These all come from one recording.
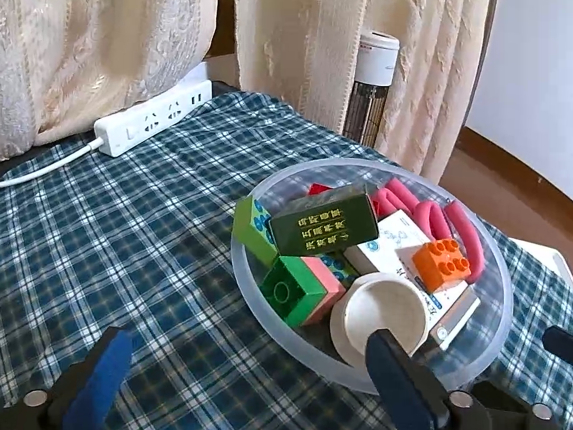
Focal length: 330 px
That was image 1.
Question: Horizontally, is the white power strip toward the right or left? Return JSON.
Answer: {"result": "left"}

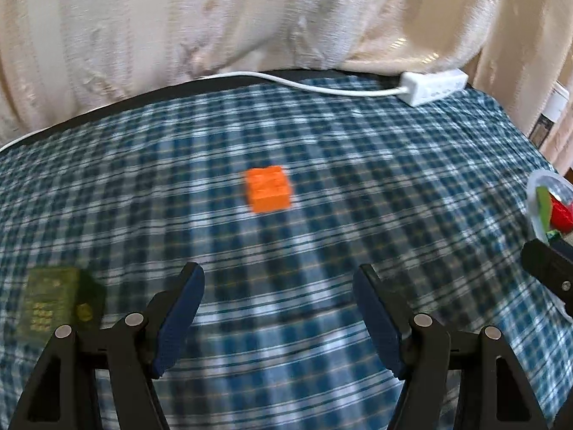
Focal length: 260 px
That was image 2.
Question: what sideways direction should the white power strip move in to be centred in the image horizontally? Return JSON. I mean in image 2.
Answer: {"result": "left"}

